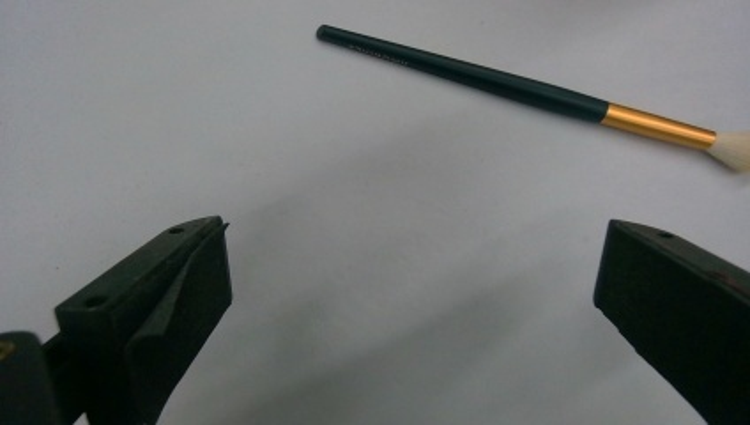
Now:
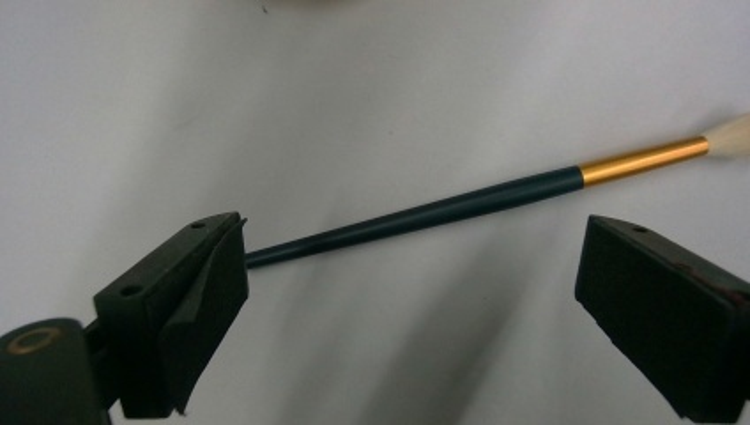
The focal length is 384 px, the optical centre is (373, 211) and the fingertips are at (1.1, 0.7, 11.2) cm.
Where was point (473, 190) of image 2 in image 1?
[508, 72]
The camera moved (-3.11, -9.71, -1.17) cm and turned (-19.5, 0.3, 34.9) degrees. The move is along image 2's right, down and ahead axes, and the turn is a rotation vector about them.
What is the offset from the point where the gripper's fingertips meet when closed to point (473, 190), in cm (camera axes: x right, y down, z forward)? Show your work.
Same point in image 1: (508, 72)
Lens distortion: small
Without the rotation = (508, 72) rotated by (19.5, -0.3, -34.9) degrees = (364, -168)
Shift in y = -168 - 190 = -358 px
Pixels from centre = -168 - 211 = -379 px
Depth = (focal length * move down - pixels from centre * move ahead) / shift = (384 * (-9.71) - (-379) * (-1.17)) / (-358) = (-3728.64 - 443.43) / (-358) = -4172.07 / (-358) = 11.7 cm
Right of the camera = (x - centre x) * depth / focal length = (473 - 373) * 11.7 / 384 = 3.0 cm
Down from the camera = (y - centre y) * depth / focal length = (190 - 211) * 11.7 / 384 = -0.6 cm
Offset = (right, down, depth) - fingertips = (3.0, -0.6, 11.7) - (1.1, 0.7, 11.2) = (1.9, -1.3, 0.5) cm
Is that point where the fingertips would close? maybe
